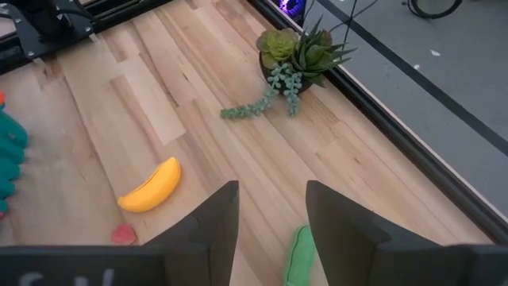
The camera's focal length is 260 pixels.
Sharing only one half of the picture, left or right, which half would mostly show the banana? left
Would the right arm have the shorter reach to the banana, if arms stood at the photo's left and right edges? no
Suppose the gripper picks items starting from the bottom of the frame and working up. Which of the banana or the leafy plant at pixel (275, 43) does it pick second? the leafy plant
